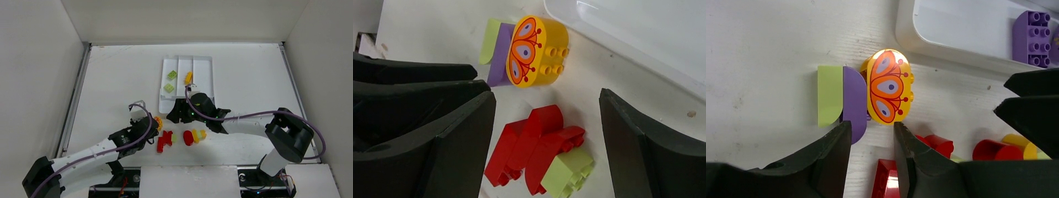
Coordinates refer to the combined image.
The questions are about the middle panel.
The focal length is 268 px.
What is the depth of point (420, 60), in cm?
40.4
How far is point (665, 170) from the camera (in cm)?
6.0
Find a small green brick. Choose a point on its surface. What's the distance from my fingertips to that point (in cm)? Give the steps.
Where the fingertips would meet: pixel (547, 95), depth ≈ 14.9 cm
Small green brick: pixel (569, 174), depth ≈ 19.9 cm
Forward = object depth - fingertip depth = 19.9 - 14.9 = 5.0 cm
Right of the fingertips ≈ 1.5 cm
Down from the fingertips ≈ 6.6 cm
Straight-line distance = sqrt(forward^2 + right^2 + down^2) = sqrt(5.0^2 + 1.5^2 + 6.6^2) = 8.4 cm
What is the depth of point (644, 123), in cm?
9.4
